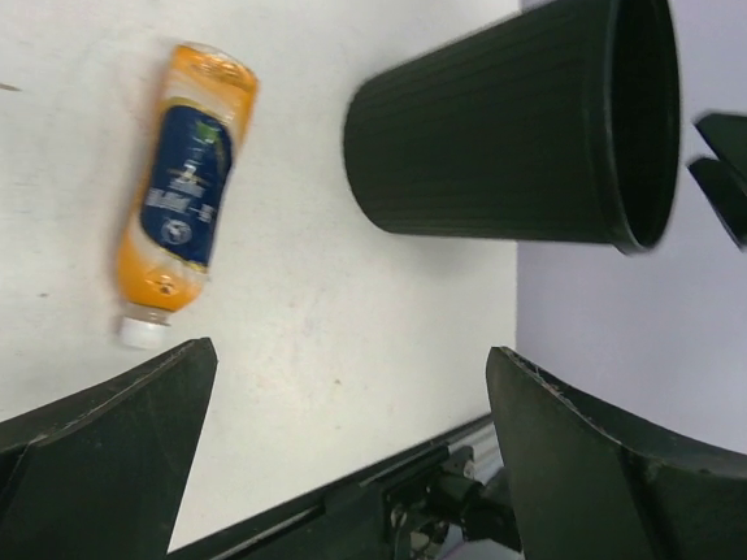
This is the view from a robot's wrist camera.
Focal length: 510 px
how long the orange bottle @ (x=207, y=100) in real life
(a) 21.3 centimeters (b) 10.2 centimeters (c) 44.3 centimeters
a
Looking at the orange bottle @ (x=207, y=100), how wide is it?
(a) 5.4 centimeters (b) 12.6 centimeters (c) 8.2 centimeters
a
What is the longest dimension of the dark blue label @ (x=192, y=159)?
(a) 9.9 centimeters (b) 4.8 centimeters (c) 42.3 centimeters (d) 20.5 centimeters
a
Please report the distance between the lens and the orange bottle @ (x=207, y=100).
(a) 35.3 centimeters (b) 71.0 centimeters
a
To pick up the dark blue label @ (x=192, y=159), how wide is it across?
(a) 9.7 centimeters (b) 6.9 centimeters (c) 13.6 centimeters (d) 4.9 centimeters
d
